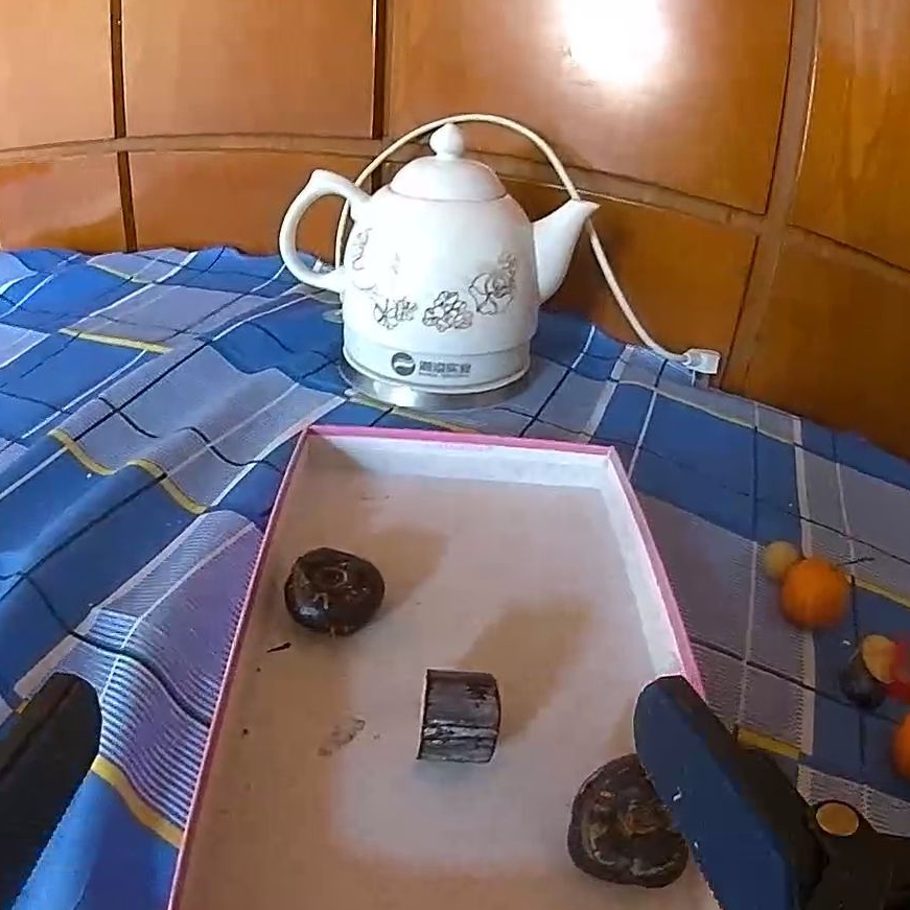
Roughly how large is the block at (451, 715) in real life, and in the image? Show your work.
True span ≈ 2.8 cm
Edges: (421, 713), (501, 720)
Span in the image = √((501 - 421)² + (720 - 713)²) = 80 px
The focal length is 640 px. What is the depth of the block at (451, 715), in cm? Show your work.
Distance = focal length · true span / span in the image = 640 · 2.8 / 80 = 22.4 cm
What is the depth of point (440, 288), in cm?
41.4
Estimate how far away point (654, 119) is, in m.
0.447
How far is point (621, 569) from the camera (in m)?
0.322
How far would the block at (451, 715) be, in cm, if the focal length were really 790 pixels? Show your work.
Distance = focal length · true span / span in the image = 790 · 2.8 / 80 = 27.6 cm
